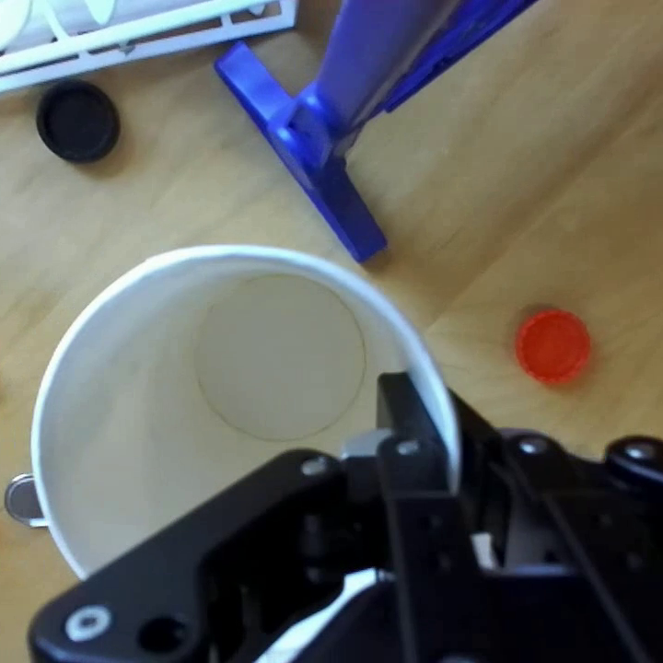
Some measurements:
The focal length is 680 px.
Prompt: Grasp planning: width of the lone red disc at x=554, y=346 in cm?
Response: roughly 3.6 centimeters

Prompt: What's the range from the camera to the lone red disc at x=554, y=346 in cm?
Response: roughly 29.7 centimeters

Prompt: Estimate, in the real 3D scene, the distance from the black disc at x=78, y=122 to the lone red disc at x=554, y=346. In cm, please.
Response: roughly 22.1 centimeters

